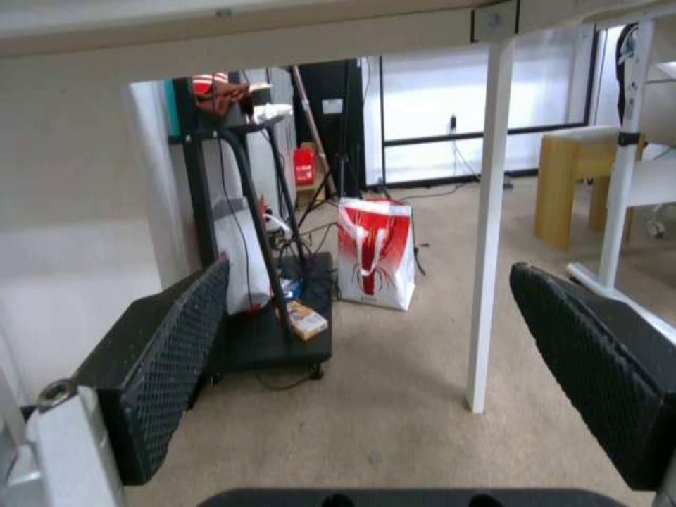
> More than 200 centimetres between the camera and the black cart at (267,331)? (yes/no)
no
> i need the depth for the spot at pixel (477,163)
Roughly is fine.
~287 centimetres
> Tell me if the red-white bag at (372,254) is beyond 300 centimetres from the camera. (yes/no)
no
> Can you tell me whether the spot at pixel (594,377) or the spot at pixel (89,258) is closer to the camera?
the spot at pixel (594,377)
